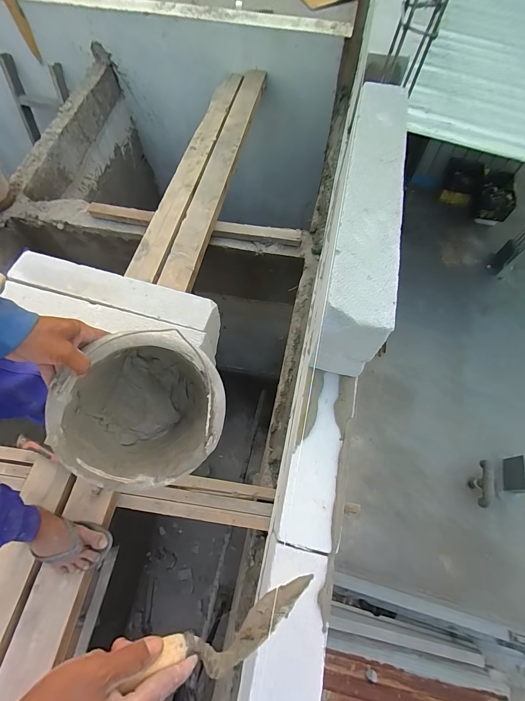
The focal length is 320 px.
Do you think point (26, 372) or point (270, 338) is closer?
point (26, 372)

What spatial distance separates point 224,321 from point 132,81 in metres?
1.388

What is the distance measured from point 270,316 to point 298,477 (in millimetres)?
1230

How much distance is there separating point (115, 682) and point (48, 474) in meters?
0.760

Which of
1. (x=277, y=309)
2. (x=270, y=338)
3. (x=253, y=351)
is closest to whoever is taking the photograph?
(x=277, y=309)

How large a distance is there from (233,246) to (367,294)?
3.060 ft

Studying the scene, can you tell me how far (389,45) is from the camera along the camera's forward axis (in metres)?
0.805

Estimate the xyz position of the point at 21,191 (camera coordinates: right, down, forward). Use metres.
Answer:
(-1.048, -0.690, 1.401)

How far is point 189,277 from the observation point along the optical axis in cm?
115.5

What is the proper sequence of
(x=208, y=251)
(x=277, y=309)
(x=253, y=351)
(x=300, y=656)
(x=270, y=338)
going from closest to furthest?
(x=300, y=656)
(x=208, y=251)
(x=277, y=309)
(x=270, y=338)
(x=253, y=351)

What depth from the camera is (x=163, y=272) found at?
1.158 m

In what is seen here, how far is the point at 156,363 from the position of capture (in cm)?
62.6

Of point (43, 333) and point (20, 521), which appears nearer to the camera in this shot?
point (43, 333)

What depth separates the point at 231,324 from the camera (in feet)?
6.204

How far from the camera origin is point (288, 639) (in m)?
0.471

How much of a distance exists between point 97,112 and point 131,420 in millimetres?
1926

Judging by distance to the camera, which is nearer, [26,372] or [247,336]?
[26,372]

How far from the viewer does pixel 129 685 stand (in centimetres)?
28.5

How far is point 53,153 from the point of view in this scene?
4.922 feet

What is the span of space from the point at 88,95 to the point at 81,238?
0.843 m

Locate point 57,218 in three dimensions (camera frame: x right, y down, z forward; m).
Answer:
(-0.852, -0.548, 1.341)

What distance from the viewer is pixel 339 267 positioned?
19.28 inches

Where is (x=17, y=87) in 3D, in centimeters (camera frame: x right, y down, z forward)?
(-146.3, -156.7, 192.1)
